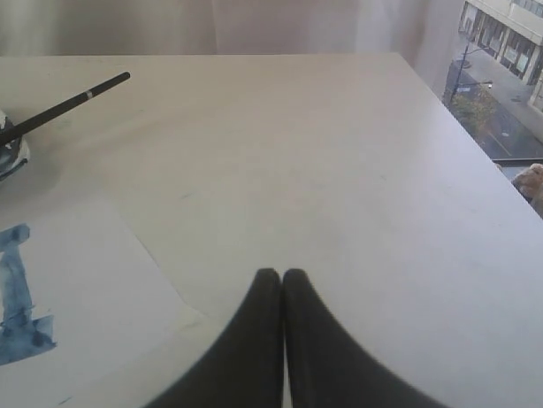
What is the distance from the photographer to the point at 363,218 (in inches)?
14.97

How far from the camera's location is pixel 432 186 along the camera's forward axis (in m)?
0.420

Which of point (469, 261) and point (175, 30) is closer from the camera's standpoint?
point (469, 261)

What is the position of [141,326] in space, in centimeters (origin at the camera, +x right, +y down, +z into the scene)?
(-8.5, 8.0, 29.2)

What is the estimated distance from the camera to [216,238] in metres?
0.358

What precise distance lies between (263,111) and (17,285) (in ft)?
1.079

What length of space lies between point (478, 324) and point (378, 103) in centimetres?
34.0

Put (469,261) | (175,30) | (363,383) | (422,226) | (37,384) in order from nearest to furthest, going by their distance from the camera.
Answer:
1. (363,383)
2. (37,384)
3. (469,261)
4. (422,226)
5. (175,30)

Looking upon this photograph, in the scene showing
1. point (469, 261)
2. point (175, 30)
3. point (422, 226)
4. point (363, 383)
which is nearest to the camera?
point (363, 383)

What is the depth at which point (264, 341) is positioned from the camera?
3.26 inches

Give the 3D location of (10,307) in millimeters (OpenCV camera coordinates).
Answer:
(-177, 70, 302)

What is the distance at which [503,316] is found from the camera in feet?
0.987

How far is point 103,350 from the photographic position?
0.908 ft

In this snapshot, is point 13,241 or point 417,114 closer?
point 13,241

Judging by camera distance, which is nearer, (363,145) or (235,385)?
(235,385)

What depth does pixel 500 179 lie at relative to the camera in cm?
43.2

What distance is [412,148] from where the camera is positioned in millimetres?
476

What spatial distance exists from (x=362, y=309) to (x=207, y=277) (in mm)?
113

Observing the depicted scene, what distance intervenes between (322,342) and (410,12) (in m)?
0.779

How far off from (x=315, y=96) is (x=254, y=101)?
0.271ft

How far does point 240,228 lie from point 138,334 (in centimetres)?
11.9

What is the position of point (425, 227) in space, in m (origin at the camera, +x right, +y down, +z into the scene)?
(0.131, 0.020, 0.372)

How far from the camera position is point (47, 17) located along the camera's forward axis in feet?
2.350
